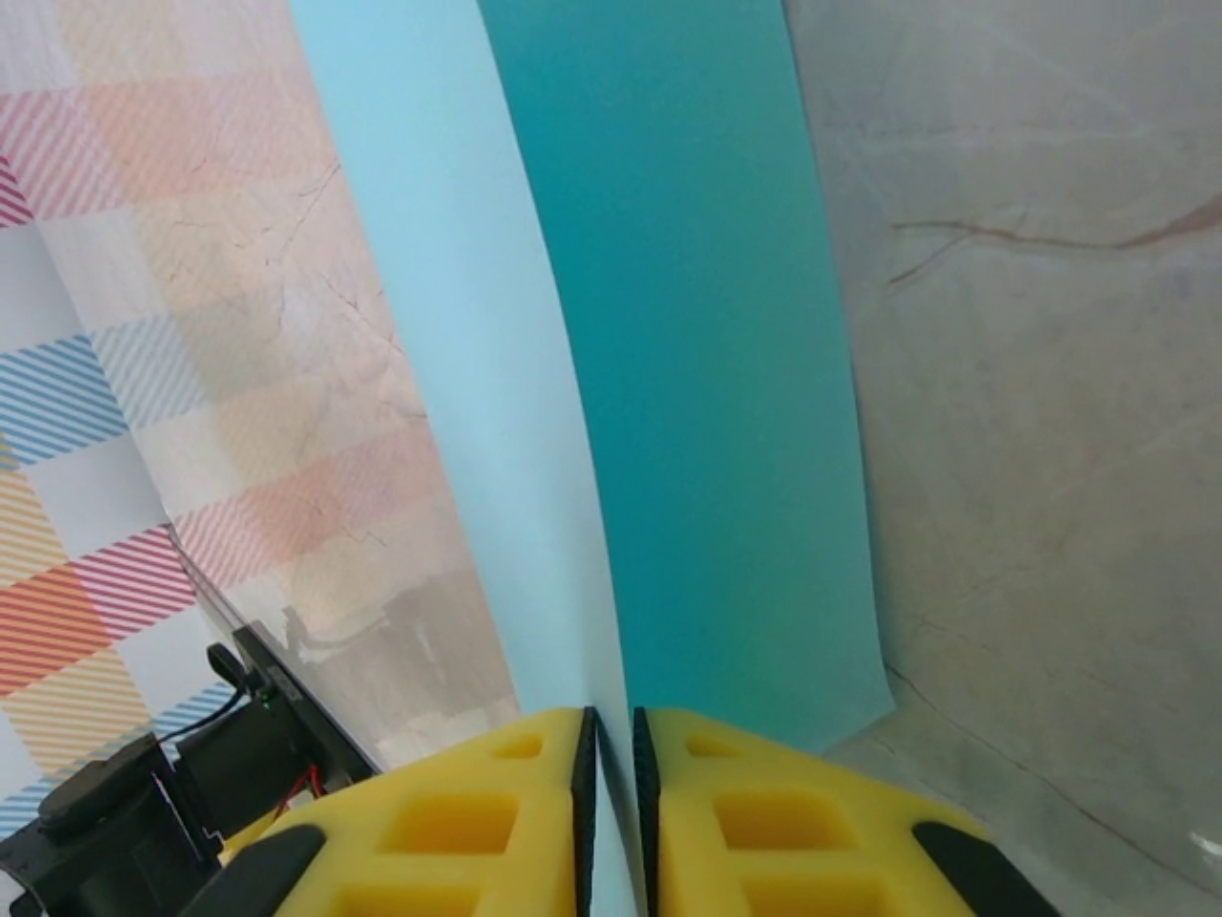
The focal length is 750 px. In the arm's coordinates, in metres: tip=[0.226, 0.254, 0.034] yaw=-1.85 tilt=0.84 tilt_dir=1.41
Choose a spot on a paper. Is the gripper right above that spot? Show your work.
Paper: pixel (688, 344)
Spot straight below the gripper: (613, 744)
Error right in the picture ~ 0.001 m
Error up in the picture ~ 0.051 m
Picture right, in the arm's axes = (cos(yaw), sin(yaw)) = (cos(-1.85), sin(-1.85)) = (-0.276, -0.961)
Picture up, in the arm's axes = (-sin(yaw), cos(yaw)) = (0.961, -0.276)
Move = error right * picture right + error up * picture up = 0.001 * (-0.276, -0.961) + 0.051 * (0.961, -0.276) = (0.049, -0.015) m
Target = tip + move = (0.226, 0.254) + (0.049, -0.015) = (0.275, 0.239) m
Length of the move = sqrt(0.049**2 + (-0.015)**2) = 0.051 m
Lined up (within 0.02 m)? 0.051 >= 0.02, so no
